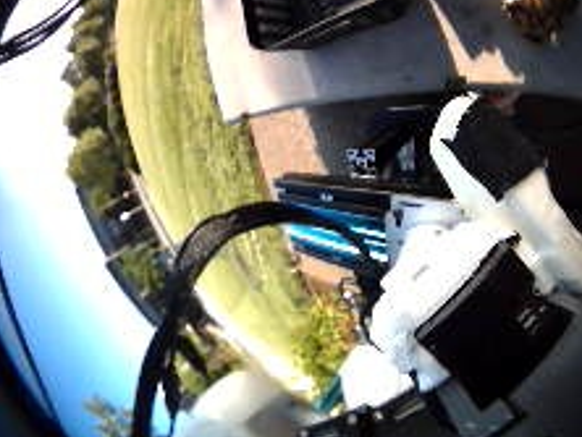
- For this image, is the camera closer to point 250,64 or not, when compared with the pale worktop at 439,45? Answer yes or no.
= No
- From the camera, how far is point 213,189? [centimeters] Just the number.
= 259
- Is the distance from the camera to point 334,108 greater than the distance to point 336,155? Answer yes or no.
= No
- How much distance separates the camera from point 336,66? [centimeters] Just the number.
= 35
